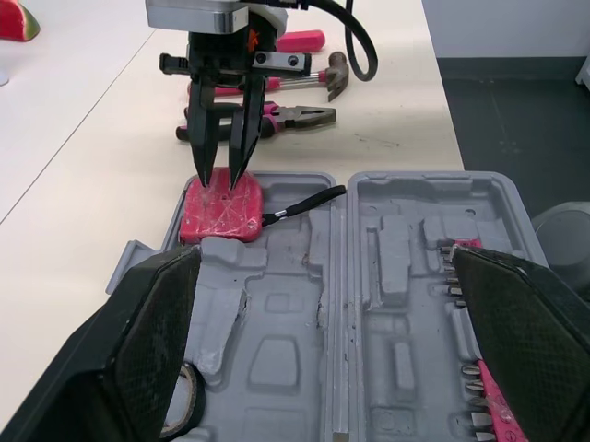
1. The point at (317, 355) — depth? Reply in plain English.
The point at (317, 355) lies at roughly 21.0 cm from the camera.
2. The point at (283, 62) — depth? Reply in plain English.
The point at (283, 62) lies at roughly 21.6 cm from the camera.
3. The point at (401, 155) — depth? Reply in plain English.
The point at (401, 155) lies at roughly 32.2 cm from the camera.
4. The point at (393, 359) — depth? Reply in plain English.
The point at (393, 359) lies at roughly 20.2 cm from the camera.
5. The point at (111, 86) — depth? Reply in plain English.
The point at (111, 86) lies at roughly 44.8 cm from the camera.
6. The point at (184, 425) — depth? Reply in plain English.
The point at (184, 425) lies at roughly 18.1 cm from the camera.
